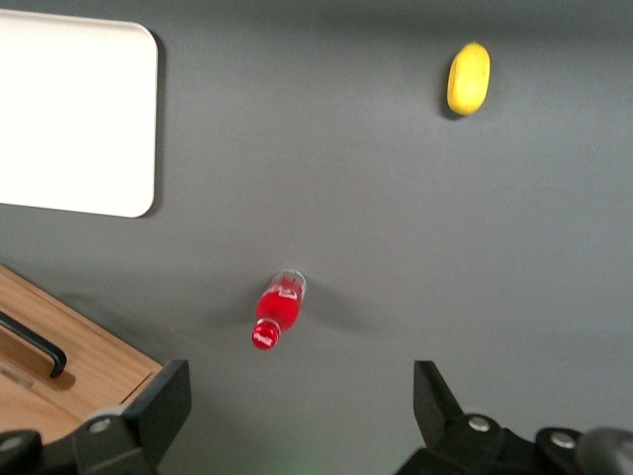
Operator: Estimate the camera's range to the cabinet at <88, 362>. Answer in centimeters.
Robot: 53 cm.
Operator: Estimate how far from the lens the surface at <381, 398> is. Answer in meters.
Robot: 0.62 m.
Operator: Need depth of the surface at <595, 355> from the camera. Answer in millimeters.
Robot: 591 mm.
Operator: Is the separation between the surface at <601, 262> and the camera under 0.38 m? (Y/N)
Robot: N.
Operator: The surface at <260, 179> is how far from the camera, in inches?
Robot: 22 in.
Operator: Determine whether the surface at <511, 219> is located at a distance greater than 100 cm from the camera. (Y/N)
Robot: N.
